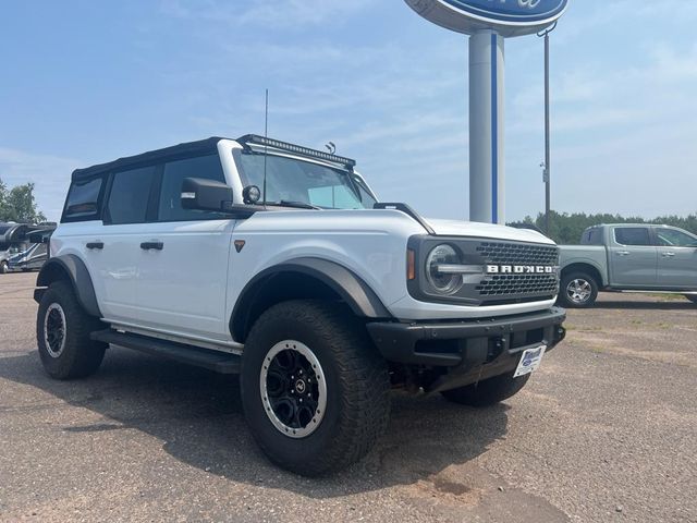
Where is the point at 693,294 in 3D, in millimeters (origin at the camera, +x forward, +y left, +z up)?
(12531, -7472, -720)

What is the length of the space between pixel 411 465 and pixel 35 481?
2062mm

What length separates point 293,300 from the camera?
11.3 feet

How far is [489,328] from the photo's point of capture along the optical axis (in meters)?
3.05

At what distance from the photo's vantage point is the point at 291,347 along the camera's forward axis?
3238 mm

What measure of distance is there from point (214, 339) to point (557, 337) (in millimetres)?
2309

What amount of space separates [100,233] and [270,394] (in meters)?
2.66

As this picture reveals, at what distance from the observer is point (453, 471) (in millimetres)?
3320

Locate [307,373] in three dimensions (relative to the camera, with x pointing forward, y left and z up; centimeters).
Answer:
(320, 23, -62)

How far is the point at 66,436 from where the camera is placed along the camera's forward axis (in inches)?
149

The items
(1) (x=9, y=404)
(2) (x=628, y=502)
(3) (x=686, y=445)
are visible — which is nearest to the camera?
(2) (x=628, y=502)

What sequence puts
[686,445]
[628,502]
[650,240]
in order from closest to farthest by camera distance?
1. [628,502]
2. [686,445]
3. [650,240]

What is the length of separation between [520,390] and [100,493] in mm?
3291

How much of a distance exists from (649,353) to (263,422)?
5417 mm

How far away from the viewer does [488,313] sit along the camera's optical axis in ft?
10.4

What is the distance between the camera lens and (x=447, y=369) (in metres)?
3.05

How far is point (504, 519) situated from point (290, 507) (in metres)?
1.03

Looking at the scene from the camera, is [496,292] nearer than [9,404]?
Yes

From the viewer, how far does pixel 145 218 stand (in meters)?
4.76

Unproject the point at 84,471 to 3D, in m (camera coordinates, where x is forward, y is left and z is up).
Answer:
(3.22, 1.47, -1.17)

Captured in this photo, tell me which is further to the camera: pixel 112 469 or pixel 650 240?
pixel 650 240

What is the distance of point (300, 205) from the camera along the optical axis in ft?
13.9

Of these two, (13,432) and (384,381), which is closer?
(384,381)
